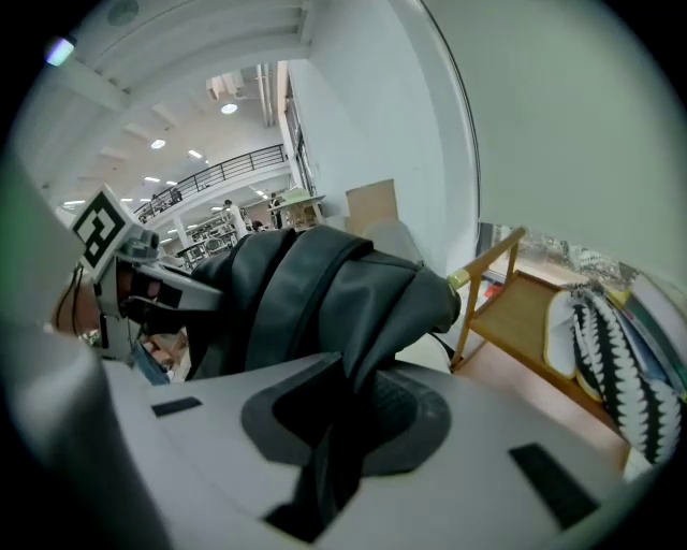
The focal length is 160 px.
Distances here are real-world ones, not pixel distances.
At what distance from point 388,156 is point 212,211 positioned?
7977 mm

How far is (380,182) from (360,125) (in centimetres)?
43.9

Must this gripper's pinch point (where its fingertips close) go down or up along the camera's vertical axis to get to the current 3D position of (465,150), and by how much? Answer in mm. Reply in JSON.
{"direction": "up", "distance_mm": 569}

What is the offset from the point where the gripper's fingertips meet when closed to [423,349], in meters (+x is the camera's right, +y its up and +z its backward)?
(0.243, -0.185, -0.352)

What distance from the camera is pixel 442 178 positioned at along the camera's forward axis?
512 millimetres

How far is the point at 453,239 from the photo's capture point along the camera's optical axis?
2.026ft

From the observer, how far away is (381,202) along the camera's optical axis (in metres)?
0.962

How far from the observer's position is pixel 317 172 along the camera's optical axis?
2.112 meters

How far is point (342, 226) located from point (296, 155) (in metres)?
4.580

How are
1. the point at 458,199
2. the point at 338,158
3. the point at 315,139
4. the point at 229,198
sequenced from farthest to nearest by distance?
the point at 229,198 → the point at 315,139 → the point at 338,158 → the point at 458,199

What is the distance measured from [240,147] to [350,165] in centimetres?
631.2

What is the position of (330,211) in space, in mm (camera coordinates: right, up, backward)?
(-260, 881, -2141)

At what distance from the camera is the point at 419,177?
0.628 meters

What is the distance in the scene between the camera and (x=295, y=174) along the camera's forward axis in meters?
4.719

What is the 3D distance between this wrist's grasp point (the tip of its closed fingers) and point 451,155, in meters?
0.744

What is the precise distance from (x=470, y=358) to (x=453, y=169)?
680 millimetres

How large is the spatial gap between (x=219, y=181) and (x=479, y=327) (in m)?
7.793

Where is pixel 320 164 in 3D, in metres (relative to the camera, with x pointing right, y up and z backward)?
(-0.378, 1.458, -1.887)

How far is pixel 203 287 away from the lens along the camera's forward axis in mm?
131

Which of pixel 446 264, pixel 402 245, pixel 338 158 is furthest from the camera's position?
pixel 338 158

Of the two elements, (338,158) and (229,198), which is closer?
(338,158)

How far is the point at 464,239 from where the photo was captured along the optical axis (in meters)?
0.643

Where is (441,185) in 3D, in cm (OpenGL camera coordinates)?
(36.1, 34.8, -53.2)

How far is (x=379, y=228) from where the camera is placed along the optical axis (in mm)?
929

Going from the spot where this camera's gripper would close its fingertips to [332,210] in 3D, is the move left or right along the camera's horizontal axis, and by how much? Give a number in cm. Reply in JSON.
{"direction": "left", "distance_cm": 21.3}

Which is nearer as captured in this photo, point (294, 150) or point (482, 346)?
point (482, 346)

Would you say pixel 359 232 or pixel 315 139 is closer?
pixel 359 232
